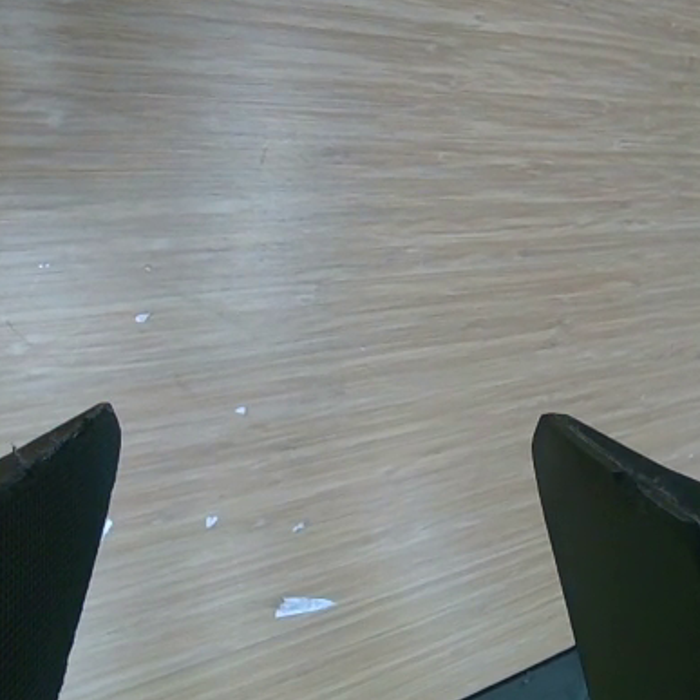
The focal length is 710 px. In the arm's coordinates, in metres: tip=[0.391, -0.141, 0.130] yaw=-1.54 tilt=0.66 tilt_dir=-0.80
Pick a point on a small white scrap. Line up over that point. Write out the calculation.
Small white scrap: pixel (292, 605)
Going straight down, the gripper lands at: (165, 252)
Gap right in the picture ≈ 0.044 m
Gap up in the picture ≈ -0.193 m
Picture right, in the arm's axes = (cos(yaw), sin(yaw)) = (cos(-1.54), sin(-1.54)) = (0.031, -1.000)
Picture up, in the arm's axes = (-sin(yaw), cos(yaw)) = (1.000, 0.031)
Move = gap right × picture right + gap up × picture up = 0.044 × (0.031, -1.000) + (-0.193) × (1.000, 0.031) = (-0.192, -0.050) m
New position = tip + move = (0.391, -0.141) + (-0.192, -0.050) = (0.199, -0.191) m
Distance to move = √((-0.192)² + (-0.050)²) = 0.198 m
Lined up to begin with (within 0.02 m)? 0.198 ≥ 0.02, so no
